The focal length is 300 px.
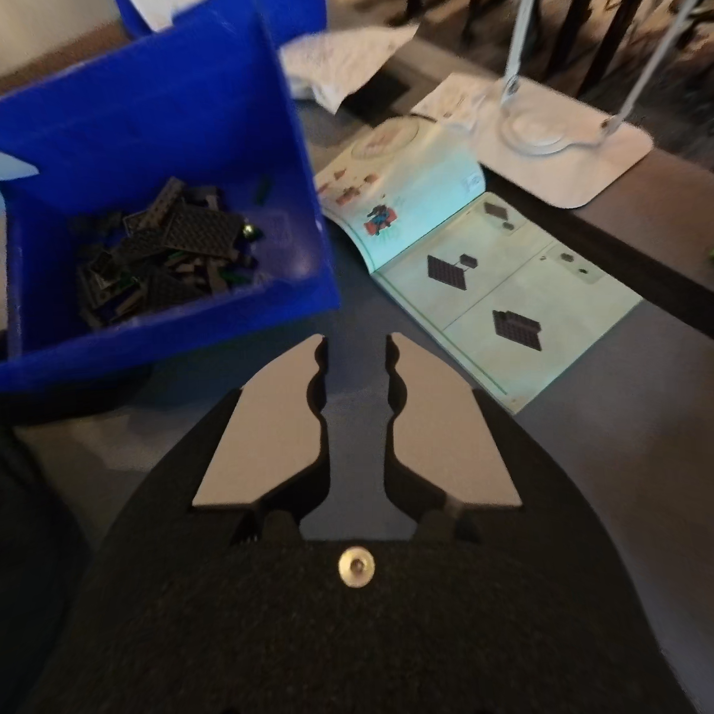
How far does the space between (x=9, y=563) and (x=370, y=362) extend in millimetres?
326

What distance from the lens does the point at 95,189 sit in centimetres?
30.3

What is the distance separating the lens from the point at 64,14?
548mm

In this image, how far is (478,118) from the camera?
1.329ft

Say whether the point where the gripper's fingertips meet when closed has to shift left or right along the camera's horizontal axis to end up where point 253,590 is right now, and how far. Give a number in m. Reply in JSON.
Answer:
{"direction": "left", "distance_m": 0.016}

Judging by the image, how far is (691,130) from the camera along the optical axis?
4.210 feet

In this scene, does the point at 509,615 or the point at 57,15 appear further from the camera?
the point at 57,15

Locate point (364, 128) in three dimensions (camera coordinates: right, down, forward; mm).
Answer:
(11, -330, 432)

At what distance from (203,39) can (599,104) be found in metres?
1.965

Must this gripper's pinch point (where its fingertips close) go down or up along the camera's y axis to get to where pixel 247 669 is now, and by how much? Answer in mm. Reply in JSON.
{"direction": "down", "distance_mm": 50}

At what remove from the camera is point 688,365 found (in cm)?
26.1

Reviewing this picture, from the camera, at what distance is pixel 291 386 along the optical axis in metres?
0.095

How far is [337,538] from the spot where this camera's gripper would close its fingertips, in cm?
18.7

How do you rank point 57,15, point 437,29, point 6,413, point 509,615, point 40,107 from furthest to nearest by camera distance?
point 437,29 → point 57,15 → point 6,413 → point 40,107 → point 509,615

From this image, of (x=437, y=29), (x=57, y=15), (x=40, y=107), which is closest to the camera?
(x=40, y=107)

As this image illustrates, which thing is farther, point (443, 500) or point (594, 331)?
point (594, 331)

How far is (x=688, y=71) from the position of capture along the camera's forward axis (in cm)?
142.2

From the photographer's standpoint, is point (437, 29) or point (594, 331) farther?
point (437, 29)

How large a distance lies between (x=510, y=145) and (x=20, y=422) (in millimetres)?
637

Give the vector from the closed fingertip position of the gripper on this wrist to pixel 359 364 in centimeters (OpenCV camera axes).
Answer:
(0.3, 1.6, 15.1)

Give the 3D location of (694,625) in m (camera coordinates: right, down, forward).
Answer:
(0.223, 0.178, 0.199)

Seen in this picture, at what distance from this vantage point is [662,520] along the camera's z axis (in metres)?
0.222

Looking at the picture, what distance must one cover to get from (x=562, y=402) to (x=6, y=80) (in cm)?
92.4

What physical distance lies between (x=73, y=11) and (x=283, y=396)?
937 millimetres

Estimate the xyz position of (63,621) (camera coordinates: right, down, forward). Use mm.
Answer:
(-234, 211, 239)

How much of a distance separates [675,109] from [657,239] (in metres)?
1.803

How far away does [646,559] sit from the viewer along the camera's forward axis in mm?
214
